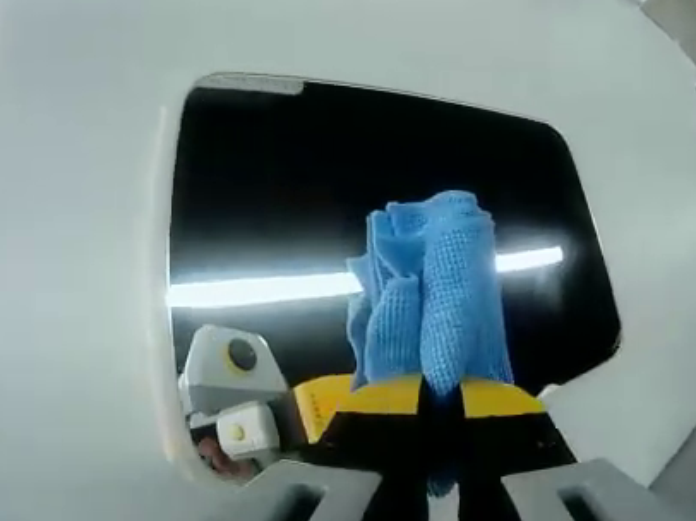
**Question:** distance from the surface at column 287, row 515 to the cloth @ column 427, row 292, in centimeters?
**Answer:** 8.9

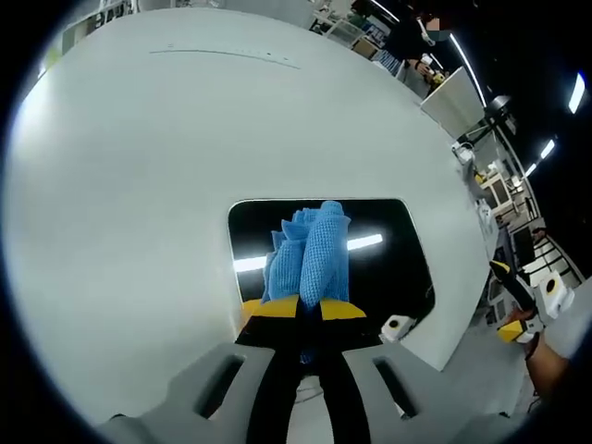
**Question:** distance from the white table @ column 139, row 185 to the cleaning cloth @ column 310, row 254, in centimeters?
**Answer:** 14.1

